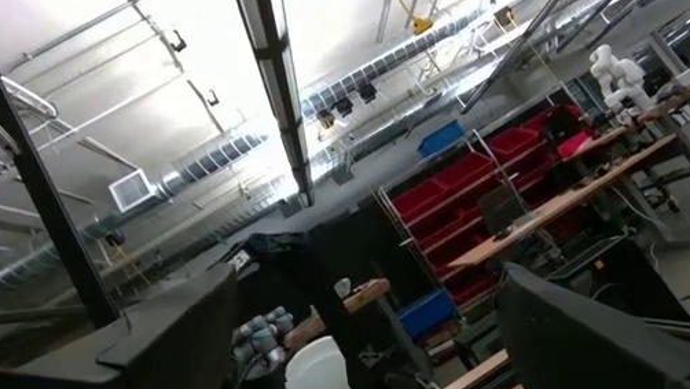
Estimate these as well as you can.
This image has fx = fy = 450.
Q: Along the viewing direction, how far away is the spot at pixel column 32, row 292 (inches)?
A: roughly 162.5 inches
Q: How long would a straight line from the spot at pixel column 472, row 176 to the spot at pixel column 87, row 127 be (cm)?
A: roughly 357.8 centimeters
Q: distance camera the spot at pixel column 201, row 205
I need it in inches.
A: roughly 189.5 inches
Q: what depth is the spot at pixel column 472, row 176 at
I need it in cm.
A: roughly 470.7 centimeters
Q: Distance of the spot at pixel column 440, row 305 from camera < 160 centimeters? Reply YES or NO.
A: NO
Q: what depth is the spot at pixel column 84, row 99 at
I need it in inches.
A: roughly 118.7 inches
